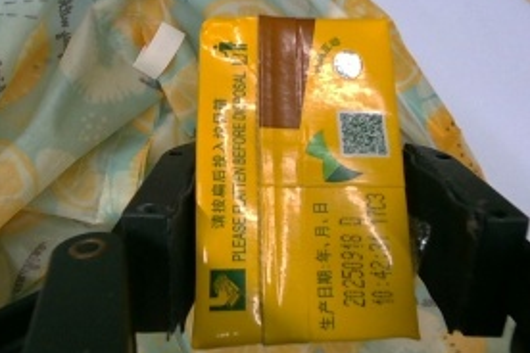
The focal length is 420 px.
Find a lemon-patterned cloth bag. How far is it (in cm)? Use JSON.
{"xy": [18, 127], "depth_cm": 13.0}
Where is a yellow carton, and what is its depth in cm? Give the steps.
Location: (304, 271)
Endpoints: (290, 19), (306, 339)
Apparent size = √((306 − 290)² + (339 − 19)²) = 320 px
Physical size ≈ 6.5 cm
Distance from the camera = focal length × physical size / apparent size = 420 × 6.5 / 320 = 8.5 cm
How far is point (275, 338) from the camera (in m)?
0.07
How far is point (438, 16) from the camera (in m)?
0.23
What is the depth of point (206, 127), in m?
0.09
